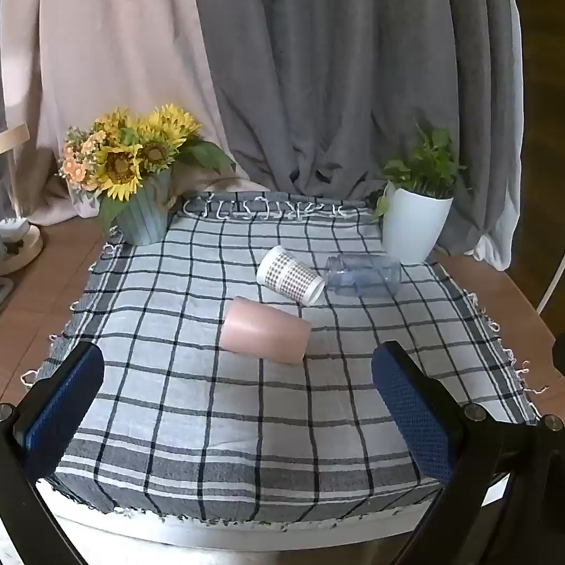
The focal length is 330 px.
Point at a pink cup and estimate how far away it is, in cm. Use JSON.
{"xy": [257, 330], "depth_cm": 39.3}
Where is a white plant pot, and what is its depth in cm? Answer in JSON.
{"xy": [414, 220], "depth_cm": 54.7}
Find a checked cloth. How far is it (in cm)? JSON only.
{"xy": [189, 428], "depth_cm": 33.2}
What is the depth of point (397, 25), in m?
0.49
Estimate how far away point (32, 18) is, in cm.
48.3
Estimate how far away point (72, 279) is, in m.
0.57
